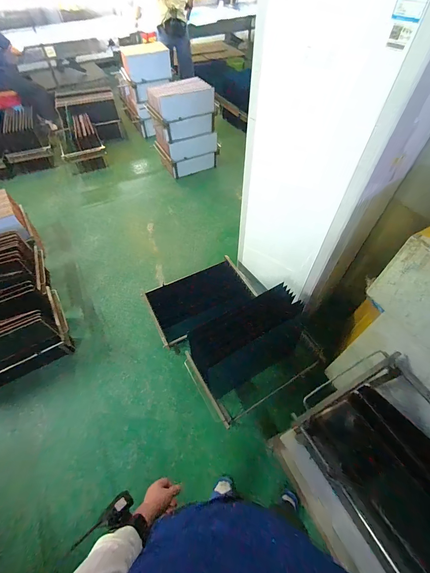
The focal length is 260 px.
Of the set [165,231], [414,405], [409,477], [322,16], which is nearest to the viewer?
[409,477]

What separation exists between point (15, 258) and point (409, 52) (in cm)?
195.9

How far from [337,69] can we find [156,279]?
165.7 centimetres

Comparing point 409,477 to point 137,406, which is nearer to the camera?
point 409,477

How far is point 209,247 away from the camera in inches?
89.80

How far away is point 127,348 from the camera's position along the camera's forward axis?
166.7 cm

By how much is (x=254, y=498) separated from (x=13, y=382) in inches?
54.08

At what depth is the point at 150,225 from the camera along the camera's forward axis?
2.369 metres

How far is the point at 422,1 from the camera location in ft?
1.810

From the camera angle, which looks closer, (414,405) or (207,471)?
(414,405)

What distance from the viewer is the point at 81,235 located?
223.6 cm

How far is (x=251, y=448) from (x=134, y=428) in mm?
611

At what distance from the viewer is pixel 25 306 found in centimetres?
152.2

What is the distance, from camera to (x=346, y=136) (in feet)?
2.770

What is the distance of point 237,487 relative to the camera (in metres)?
1.187

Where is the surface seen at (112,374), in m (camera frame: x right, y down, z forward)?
(-0.603, 0.517, 1.546)

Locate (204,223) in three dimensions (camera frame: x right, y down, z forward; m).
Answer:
(-0.098, -0.572, 2.395)

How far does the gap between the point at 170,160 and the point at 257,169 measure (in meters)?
1.657

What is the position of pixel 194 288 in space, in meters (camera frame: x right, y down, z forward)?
(-0.134, 0.010, 1.720)

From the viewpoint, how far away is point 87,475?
1.284 metres

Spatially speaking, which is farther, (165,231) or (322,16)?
(165,231)

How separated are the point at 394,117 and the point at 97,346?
1.760 m

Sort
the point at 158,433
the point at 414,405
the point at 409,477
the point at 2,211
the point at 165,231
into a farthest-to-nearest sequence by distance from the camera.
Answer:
the point at 165,231 > the point at 2,211 > the point at 158,433 > the point at 414,405 > the point at 409,477
